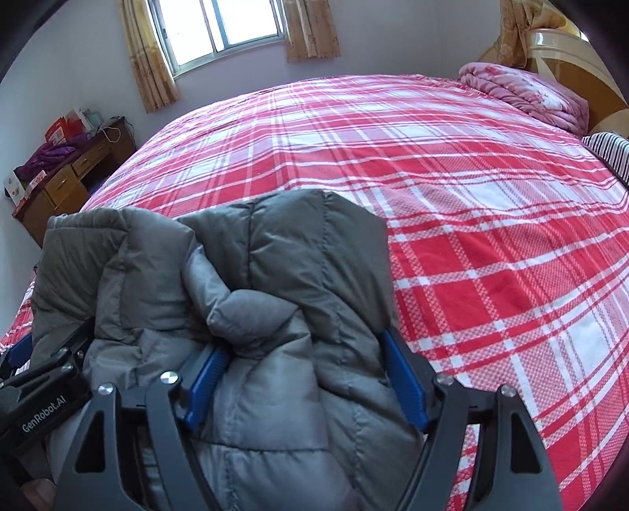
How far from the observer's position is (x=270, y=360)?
90 millimetres

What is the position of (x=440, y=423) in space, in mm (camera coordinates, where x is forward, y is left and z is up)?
(49, -37, -44)

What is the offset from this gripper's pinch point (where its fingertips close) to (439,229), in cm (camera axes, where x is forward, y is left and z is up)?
(3.7, -10.3, 6.6)

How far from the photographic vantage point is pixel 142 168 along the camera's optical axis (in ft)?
1.456

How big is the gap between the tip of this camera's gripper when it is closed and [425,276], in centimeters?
8.4

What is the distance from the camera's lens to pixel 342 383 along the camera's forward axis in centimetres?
9.1

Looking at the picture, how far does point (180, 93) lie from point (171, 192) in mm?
1955

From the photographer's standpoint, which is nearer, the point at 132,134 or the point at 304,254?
the point at 304,254

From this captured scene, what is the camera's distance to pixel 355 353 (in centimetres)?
9.6

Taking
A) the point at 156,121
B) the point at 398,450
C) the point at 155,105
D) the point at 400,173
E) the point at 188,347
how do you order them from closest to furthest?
the point at 398,450 → the point at 188,347 → the point at 400,173 → the point at 155,105 → the point at 156,121

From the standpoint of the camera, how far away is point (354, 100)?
1.543 feet

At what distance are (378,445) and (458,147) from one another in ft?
1.117

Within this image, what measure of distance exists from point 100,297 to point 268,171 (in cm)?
22.6

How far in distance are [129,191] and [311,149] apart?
35.8 cm

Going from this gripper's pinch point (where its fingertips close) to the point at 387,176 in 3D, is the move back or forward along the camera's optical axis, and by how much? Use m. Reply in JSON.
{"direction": "forward", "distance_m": 0.094}

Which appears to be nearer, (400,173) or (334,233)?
(334,233)

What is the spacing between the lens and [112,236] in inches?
4.07

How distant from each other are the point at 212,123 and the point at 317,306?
702mm

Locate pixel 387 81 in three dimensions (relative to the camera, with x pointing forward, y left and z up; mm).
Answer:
(701, -316, 738)

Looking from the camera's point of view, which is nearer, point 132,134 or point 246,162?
point 246,162

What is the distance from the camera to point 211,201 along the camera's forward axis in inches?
10.08

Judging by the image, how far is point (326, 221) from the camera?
0.376 feet

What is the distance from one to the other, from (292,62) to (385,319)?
6.831 ft

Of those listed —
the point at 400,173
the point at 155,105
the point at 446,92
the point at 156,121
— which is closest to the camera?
the point at 400,173

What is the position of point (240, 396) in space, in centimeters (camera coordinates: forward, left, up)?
(8.0, 2.5, -4.9)

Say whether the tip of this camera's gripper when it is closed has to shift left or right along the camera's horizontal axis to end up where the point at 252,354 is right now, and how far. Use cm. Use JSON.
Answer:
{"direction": "left", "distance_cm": 2.4}

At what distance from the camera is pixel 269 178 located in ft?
0.840
